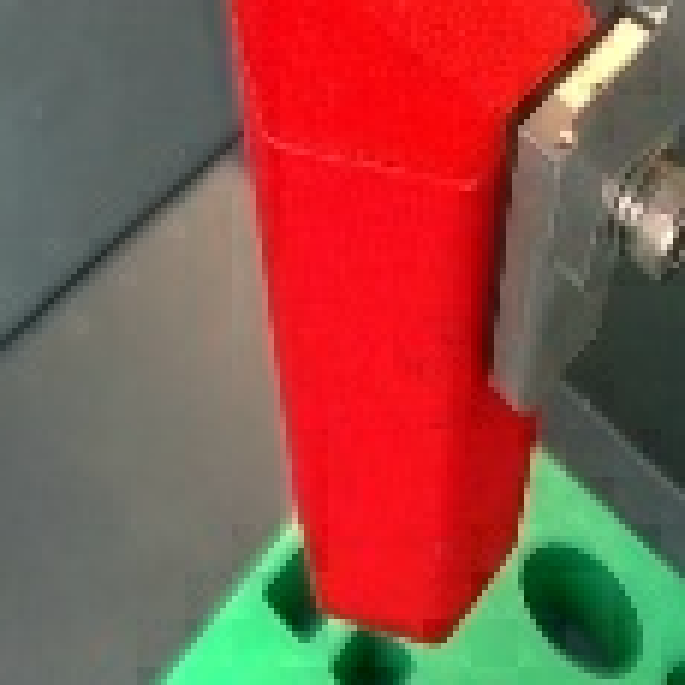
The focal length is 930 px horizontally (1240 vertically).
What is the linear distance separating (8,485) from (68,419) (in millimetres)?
40

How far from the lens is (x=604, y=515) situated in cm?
39.8

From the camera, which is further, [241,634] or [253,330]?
[253,330]

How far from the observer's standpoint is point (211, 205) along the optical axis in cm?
57.4

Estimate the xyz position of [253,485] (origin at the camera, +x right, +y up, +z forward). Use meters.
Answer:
(-0.046, -0.056, 0.478)

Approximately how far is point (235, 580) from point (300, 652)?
8.2cm

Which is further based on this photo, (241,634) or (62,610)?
(62,610)

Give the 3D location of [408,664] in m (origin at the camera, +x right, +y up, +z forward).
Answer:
(0.027, -0.101, 0.382)

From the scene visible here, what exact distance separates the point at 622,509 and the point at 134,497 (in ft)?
0.816

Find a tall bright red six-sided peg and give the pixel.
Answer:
(390, 265)

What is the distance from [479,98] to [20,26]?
44.2cm

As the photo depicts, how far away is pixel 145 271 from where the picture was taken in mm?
551

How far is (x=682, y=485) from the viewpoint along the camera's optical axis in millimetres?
466

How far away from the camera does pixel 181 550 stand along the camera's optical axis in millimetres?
461

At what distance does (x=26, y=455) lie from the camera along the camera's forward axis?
19.29 inches

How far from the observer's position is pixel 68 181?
1.766ft

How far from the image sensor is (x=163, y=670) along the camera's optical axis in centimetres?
43.1
